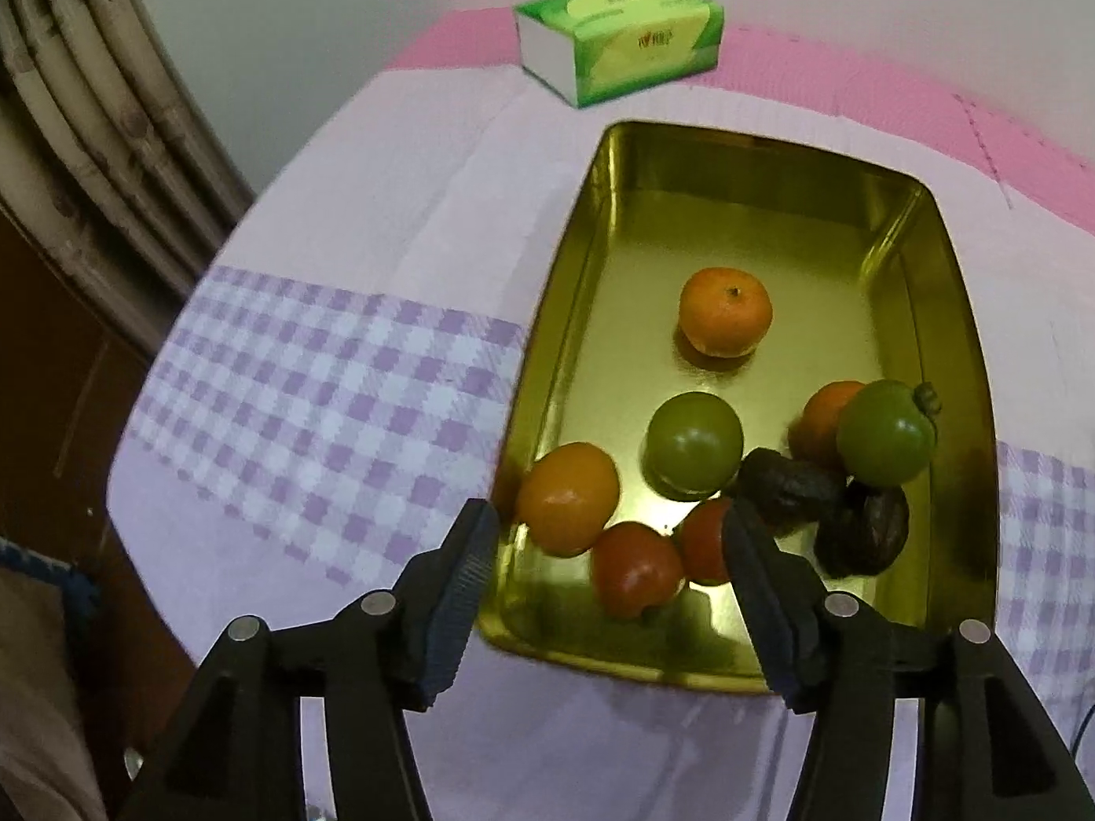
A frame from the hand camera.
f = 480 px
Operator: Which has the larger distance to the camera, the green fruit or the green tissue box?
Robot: The green tissue box, it's more distant.
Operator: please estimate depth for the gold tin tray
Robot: I'd say 17.5 centimeters.
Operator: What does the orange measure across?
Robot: roughly 3.9 centimeters
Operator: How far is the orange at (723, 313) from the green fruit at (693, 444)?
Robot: Looks like 5.6 centimeters.
